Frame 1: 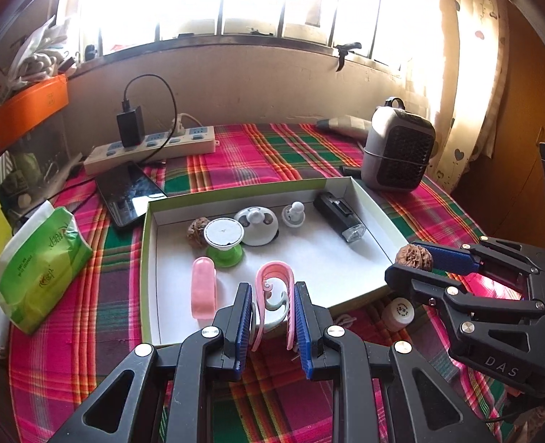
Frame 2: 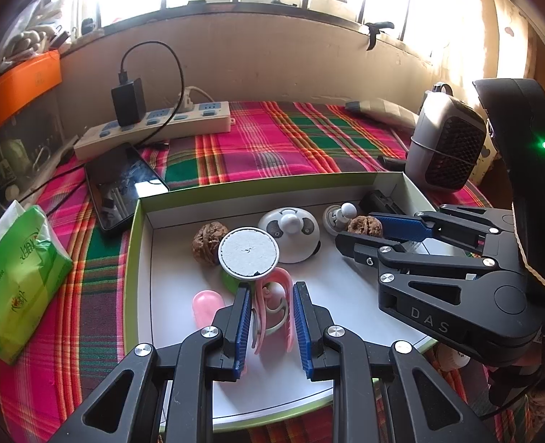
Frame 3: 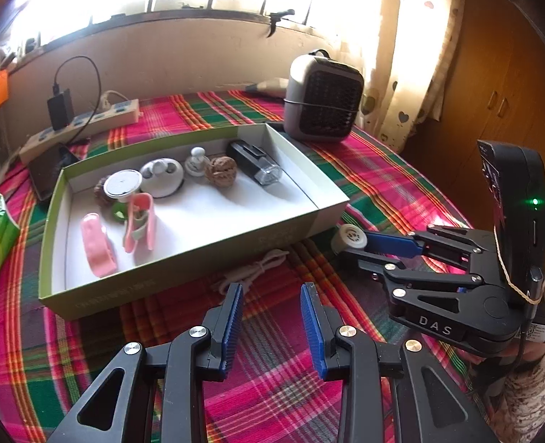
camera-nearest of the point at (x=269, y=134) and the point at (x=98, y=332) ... the point at (x=98, y=332)
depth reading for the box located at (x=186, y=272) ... 12.9 cm
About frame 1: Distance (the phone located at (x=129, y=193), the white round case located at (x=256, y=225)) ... 18.2 cm
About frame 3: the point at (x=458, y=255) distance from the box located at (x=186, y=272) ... 20.2 cm
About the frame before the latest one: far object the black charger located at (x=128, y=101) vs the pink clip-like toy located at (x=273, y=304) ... the black charger
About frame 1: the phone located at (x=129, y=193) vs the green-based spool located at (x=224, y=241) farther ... the phone
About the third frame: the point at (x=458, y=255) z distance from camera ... 12.9 cm
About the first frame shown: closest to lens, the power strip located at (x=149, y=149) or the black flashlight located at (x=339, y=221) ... the black flashlight
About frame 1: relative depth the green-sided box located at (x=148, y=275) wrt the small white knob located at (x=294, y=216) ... -7.6 cm
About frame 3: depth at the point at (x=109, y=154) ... 17.0 cm
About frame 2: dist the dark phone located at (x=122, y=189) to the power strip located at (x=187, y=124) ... 13.3 cm
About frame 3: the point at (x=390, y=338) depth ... 13.5 cm
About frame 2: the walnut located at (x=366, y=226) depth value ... 15.1 cm
